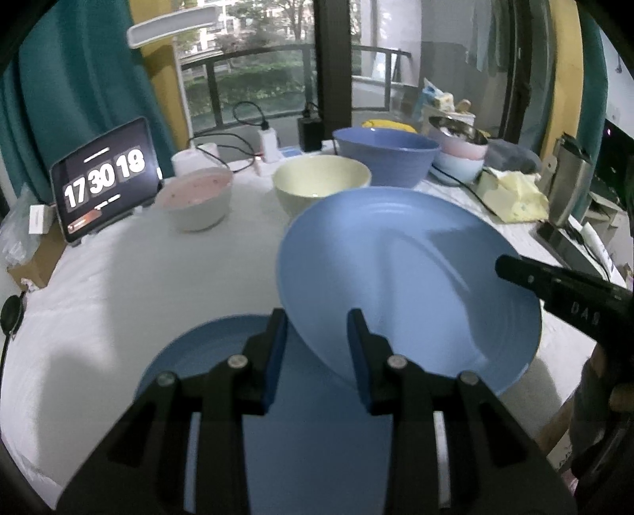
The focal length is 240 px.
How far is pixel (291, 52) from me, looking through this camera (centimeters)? Looks like 43.9 centimeters.
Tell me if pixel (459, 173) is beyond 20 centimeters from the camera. Yes.
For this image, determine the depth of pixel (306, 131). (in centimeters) Maybe 40.8 centimeters.
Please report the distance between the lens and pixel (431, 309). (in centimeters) It's 16.9 centimeters away.
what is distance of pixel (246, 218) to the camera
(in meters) It's about 0.331 meters away.
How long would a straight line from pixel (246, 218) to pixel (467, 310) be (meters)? That's roughly 0.292 meters.
